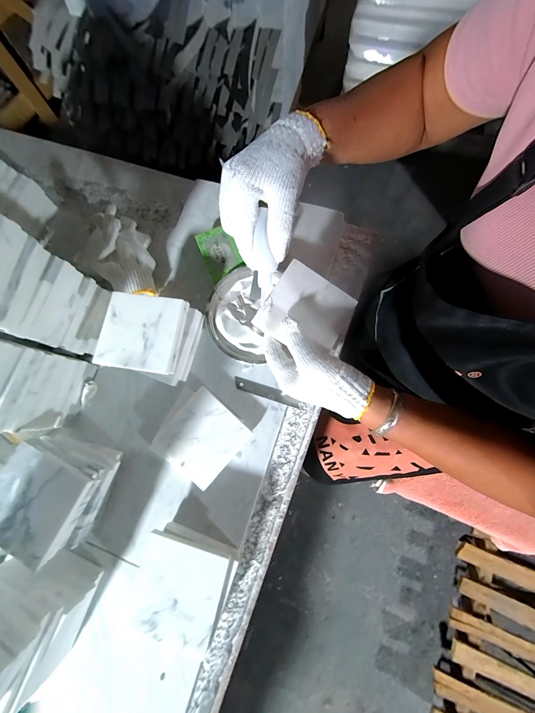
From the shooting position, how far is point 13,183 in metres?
0.412

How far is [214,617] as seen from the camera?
282 millimetres

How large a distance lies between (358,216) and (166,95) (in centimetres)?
103.7

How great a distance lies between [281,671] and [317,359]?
1209mm

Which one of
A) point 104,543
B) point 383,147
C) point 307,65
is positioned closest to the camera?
point 383,147

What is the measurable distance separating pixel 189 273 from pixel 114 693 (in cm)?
55.7

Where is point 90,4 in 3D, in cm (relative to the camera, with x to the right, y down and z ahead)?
(-78.7, -156.0, 113.7)

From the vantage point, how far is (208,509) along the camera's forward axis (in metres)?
0.357

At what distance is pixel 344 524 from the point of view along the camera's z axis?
994 millimetres

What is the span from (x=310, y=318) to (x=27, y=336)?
0.320 meters

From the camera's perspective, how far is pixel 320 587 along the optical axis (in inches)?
37.18

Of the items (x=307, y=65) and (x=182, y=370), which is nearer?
(x=182, y=370)

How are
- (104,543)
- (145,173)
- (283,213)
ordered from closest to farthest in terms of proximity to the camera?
1. (283,213)
2. (104,543)
3. (145,173)

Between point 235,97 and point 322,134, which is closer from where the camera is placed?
point 322,134

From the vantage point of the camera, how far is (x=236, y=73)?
1014mm

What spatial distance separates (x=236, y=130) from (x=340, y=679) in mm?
2213

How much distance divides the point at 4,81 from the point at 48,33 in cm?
57.5

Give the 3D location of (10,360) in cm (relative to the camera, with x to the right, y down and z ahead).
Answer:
(-28.2, 0.4, 28.1)

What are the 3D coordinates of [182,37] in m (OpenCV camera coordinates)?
(-0.333, -1.258, 1.010)

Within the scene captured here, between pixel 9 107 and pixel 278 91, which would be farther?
pixel 9 107

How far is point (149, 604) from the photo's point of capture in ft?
0.946

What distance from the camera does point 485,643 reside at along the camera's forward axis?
2.528 ft

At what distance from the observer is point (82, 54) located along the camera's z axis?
1199 millimetres
